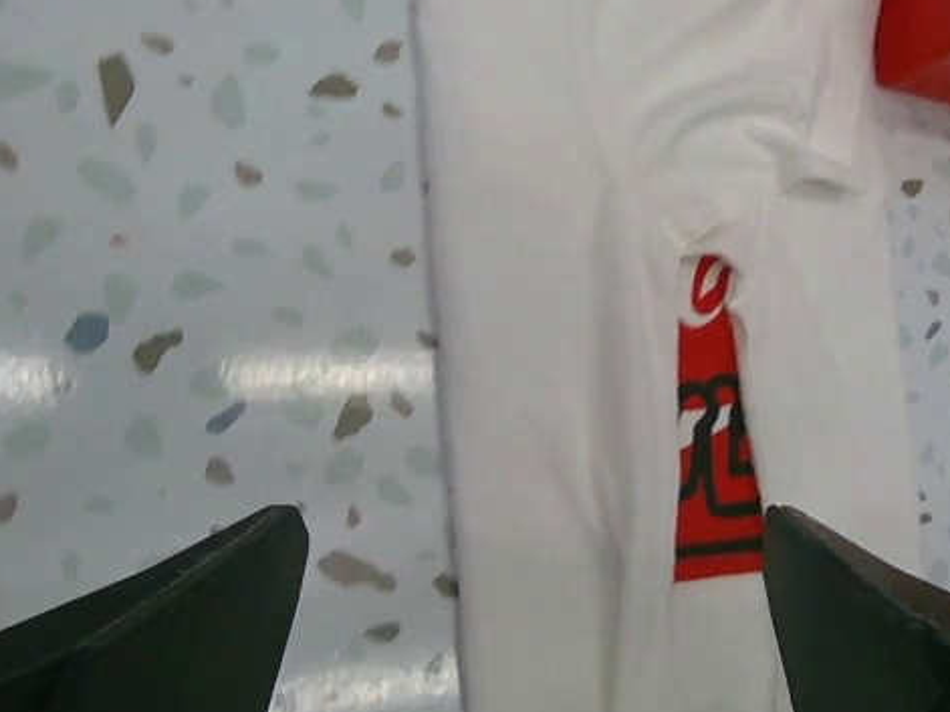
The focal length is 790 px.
Determine whether the white t-shirt at (539, 408) is within 5 inches of the end-effector fingertips.
a) Yes
b) No
b
